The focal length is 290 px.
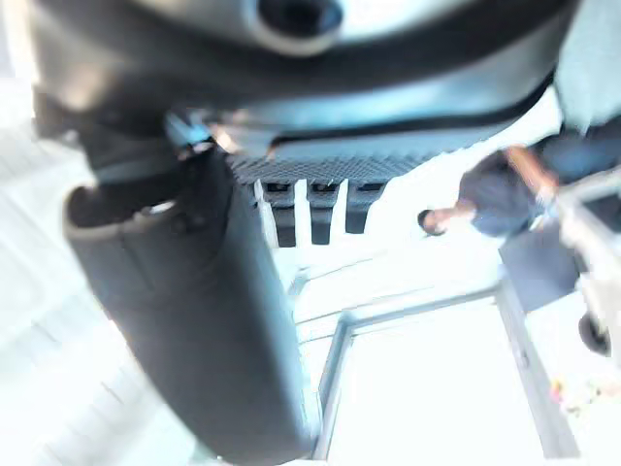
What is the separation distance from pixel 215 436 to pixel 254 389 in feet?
0.104

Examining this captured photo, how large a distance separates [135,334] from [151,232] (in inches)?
1.37

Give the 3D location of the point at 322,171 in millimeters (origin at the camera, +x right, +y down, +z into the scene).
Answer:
(4, -20, 80)

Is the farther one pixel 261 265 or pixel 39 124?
pixel 261 265

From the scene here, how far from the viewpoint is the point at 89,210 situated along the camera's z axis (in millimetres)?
69

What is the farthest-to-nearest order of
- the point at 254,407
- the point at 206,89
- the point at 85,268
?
the point at 254,407
the point at 85,268
the point at 206,89

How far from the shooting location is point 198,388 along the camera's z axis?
95mm

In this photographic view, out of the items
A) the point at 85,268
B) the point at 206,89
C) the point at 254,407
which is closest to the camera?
the point at 206,89

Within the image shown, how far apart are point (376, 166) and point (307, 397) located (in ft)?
0.311

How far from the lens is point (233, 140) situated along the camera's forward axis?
6.4cm

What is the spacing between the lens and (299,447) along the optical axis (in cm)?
12.5

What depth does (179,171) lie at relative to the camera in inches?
2.69

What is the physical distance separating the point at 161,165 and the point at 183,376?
6.4 cm

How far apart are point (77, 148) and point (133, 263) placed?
0.090 feet

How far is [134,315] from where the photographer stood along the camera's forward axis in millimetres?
78

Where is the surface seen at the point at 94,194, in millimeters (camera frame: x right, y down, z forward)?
(-52, -12, 71)

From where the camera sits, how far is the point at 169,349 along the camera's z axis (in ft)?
0.278

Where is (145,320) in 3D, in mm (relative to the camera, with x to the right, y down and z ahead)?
(-44, 21, 79)

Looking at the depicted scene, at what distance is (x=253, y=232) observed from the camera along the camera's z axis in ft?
0.280

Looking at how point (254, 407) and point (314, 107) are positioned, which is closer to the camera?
point (314, 107)

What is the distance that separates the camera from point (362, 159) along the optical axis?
0.073 m

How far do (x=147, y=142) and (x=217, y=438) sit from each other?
0.108 meters

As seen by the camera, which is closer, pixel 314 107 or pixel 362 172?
pixel 314 107
